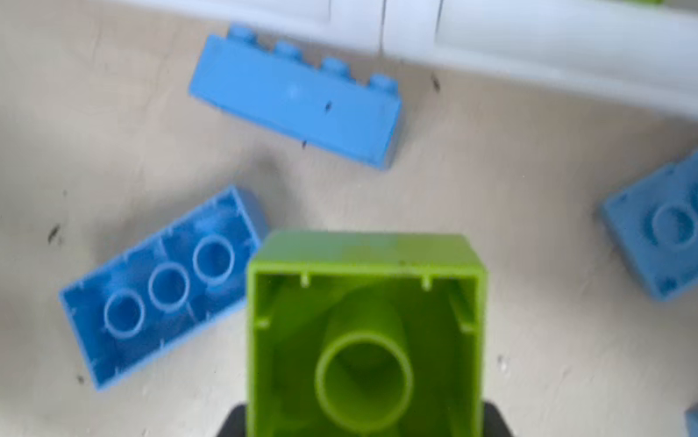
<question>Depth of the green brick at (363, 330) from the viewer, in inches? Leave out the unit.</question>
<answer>3.2</answer>
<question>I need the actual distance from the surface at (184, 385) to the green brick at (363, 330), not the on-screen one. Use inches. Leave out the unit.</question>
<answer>5.8</answer>
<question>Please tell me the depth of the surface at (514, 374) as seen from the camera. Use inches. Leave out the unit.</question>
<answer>7.8</answer>
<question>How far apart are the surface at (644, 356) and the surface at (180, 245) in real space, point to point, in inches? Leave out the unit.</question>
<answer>5.9</answer>
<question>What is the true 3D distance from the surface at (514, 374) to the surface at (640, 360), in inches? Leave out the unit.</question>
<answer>1.5</answer>
